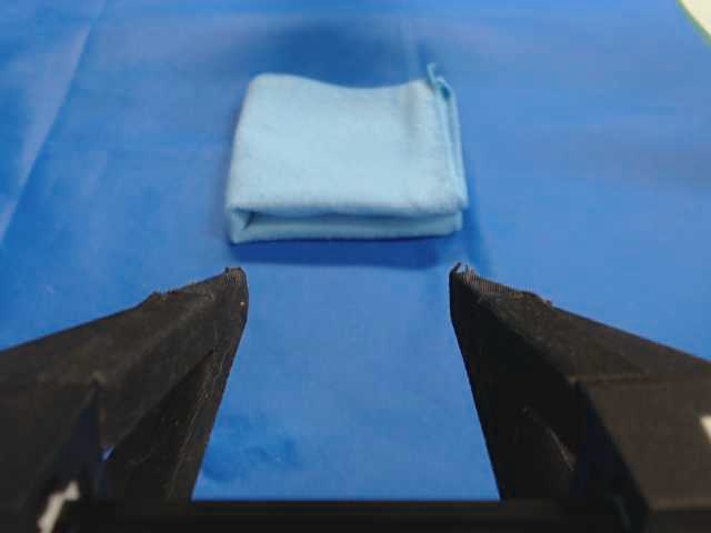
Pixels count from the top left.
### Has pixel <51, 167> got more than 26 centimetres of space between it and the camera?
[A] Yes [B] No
A

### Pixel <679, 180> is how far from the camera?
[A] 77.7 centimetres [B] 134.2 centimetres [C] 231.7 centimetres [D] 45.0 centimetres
D

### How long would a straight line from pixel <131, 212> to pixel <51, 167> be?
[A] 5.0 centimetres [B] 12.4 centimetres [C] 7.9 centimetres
C

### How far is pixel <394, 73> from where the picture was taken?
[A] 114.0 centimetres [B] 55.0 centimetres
B

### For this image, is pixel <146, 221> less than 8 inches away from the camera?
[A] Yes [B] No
B

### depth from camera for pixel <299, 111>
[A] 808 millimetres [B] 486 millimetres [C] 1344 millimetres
B

